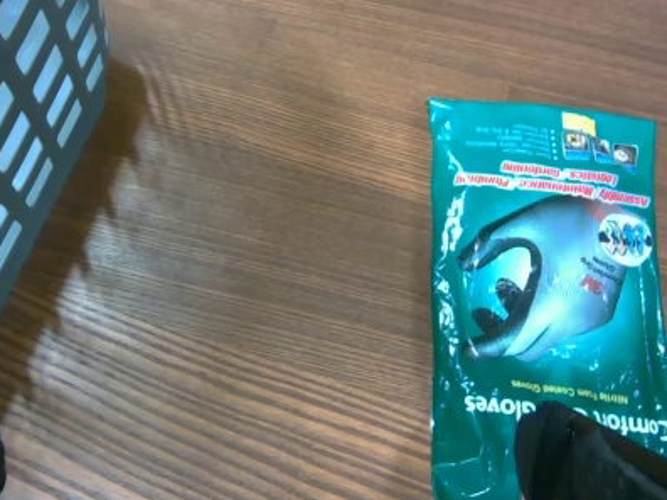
1. Figure out whether the teal packet located at (548,297) lies left or right of the hand.
right
2. How far ahead along the tool axis is the teal packet located at (548,297) from the TCP (inches)? Digits only.
7.2
